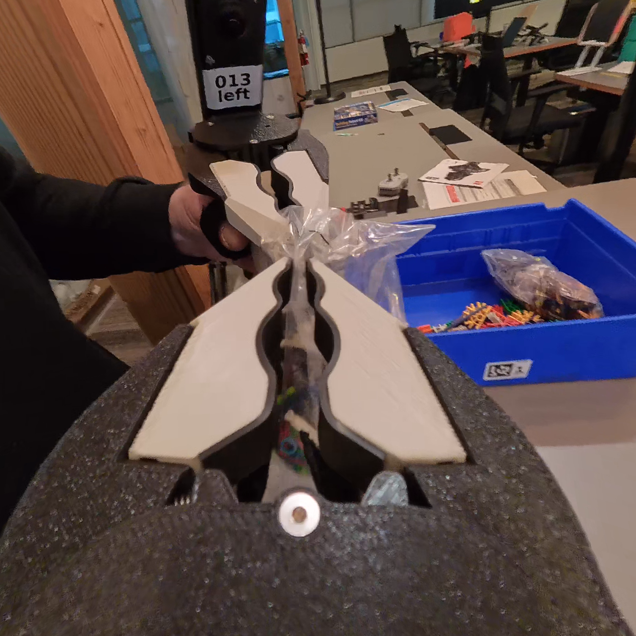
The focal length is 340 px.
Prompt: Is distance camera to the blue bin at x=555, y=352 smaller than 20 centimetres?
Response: No

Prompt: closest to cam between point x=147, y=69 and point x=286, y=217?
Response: Point x=286, y=217

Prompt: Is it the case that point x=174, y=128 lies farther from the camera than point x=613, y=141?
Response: Yes

